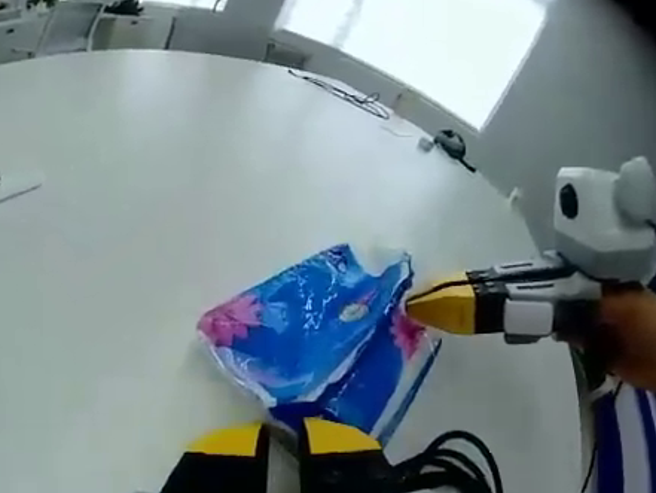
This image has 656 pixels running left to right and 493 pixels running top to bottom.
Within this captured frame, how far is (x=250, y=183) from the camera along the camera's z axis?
0.918 ft

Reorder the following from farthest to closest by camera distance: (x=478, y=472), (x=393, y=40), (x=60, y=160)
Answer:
(x=393, y=40) > (x=60, y=160) > (x=478, y=472)

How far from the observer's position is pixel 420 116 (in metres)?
1.901

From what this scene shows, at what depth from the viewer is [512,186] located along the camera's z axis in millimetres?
1755

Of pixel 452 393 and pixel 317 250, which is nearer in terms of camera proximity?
pixel 452 393

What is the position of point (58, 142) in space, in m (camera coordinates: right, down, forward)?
(-0.243, -0.109, 0.201)

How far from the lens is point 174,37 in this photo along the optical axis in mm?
2169

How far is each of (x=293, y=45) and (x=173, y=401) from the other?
259.5 cm

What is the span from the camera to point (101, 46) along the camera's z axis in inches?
70.88

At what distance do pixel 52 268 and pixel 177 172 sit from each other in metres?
0.144

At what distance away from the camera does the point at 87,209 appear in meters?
0.166

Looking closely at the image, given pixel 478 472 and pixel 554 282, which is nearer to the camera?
pixel 478 472

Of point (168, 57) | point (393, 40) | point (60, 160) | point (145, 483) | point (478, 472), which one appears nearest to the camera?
point (145, 483)

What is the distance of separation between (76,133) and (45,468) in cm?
29.7

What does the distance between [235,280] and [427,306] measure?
12.1cm

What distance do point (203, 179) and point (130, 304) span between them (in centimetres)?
14.5

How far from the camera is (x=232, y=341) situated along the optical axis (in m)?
0.124

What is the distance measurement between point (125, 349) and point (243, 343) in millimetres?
58

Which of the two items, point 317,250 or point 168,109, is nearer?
point 317,250

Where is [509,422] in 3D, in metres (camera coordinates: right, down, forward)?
(0.162, 0.140, 0.204)

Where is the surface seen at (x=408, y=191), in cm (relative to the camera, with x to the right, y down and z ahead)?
(13.1, -9.0, 49.3)

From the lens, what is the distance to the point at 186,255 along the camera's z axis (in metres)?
0.180

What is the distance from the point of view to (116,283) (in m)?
0.140
